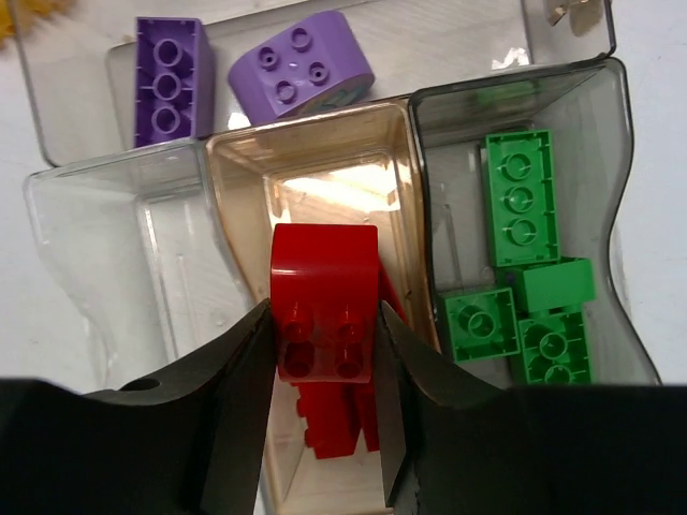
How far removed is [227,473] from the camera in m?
0.069

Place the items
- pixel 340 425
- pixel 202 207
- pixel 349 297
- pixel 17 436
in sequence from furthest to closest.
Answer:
pixel 202 207 > pixel 340 425 > pixel 349 297 > pixel 17 436

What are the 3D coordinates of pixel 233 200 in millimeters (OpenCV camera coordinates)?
(-47, -27, 179)

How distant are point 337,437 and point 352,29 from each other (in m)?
0.204

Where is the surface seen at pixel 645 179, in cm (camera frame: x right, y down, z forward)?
(15.4, -4.3, 21.2)

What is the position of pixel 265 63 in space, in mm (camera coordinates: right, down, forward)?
(-34, -86, 180)

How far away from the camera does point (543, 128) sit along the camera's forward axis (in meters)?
0.204

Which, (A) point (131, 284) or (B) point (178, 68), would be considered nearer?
(B) point (178, 68)

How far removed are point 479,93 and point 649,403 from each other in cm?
14.9

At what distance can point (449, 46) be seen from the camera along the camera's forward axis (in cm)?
21.3

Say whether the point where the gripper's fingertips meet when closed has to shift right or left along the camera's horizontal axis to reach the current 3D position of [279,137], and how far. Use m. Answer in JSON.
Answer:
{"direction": "left", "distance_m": 0.021}

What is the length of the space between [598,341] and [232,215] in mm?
172

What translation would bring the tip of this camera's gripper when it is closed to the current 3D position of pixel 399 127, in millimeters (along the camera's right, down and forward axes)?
(28, -70, 16)

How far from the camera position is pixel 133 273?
23.6 centimetres

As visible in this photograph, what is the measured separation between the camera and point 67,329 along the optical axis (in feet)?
0.797

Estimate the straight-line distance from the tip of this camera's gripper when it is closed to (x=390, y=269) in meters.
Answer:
0.082

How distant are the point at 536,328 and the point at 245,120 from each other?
181mm

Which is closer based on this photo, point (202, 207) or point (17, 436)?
point (17, 436)

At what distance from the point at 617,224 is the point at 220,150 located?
0.649 feet

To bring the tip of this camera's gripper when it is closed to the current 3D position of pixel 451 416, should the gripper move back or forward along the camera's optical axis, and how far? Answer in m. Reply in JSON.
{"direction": "back", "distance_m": 0.107}

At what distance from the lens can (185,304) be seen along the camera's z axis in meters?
0.236

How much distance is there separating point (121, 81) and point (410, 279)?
7.49 inches

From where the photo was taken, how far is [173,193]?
0.230 m

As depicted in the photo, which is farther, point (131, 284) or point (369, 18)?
point (131, 284)

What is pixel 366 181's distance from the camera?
222 mm

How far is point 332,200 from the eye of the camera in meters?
0.224

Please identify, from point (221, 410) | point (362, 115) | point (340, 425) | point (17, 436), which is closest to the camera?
point (17, 436)
